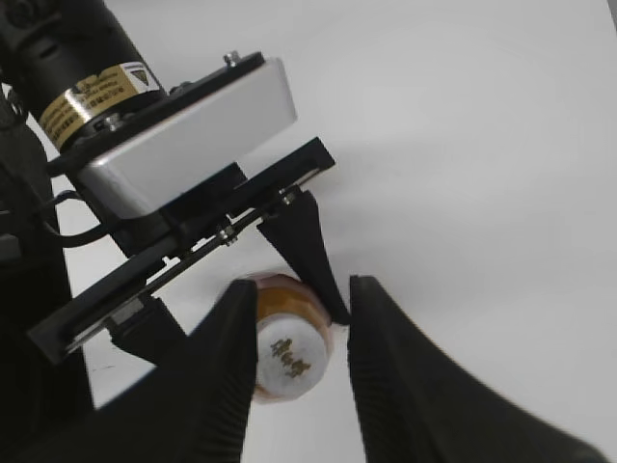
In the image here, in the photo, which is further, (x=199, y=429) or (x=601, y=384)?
(x=601, y=384)

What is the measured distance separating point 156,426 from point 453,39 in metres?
0.450

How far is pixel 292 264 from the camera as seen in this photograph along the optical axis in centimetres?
25.0

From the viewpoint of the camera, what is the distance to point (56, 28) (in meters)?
0.193

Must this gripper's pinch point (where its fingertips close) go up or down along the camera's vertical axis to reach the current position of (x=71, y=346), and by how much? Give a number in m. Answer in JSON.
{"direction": "down", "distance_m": 0.031}

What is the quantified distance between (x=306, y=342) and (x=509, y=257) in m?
0.297

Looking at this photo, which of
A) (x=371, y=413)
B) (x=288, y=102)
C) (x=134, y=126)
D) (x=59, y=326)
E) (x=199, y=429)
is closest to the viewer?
(x=199, y=429)

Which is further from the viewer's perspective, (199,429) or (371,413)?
(371,413)

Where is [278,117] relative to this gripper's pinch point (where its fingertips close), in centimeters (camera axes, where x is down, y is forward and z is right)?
(-5.8, 3.9, -1.0)

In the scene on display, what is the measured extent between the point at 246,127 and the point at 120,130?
0.125 ft

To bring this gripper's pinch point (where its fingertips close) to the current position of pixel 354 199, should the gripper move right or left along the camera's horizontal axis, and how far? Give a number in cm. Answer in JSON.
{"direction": "right", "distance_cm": 3.9}

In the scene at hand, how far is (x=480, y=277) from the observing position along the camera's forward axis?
41.1cm

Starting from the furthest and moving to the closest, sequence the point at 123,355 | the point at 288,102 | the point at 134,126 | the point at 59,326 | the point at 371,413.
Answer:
the point at 123,355 → the point at 59,326 → the point at 288,102 → the point at 134,126 → the point at 371,413

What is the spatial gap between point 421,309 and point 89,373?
0.268 metres

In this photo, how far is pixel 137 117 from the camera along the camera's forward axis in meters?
0.145

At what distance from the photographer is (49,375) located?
0.450 m

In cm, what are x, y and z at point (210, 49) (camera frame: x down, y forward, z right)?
(-14.1, 41.0, -8.6)

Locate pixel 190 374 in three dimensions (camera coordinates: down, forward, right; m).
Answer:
(0.026, 0.077, -0.019)

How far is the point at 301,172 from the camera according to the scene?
24.7cm

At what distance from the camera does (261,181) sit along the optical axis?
0.740 feet

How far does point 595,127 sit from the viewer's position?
1.466 ft

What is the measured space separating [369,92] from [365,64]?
0.086ft

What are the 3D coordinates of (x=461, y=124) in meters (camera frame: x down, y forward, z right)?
(-0.080, 0.430, 0.136)

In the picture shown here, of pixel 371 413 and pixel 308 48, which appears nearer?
pixel 371 413

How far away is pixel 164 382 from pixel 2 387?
0.461 m

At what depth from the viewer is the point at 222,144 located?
15.2 centimetres

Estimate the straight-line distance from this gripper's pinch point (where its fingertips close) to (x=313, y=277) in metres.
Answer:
0.115
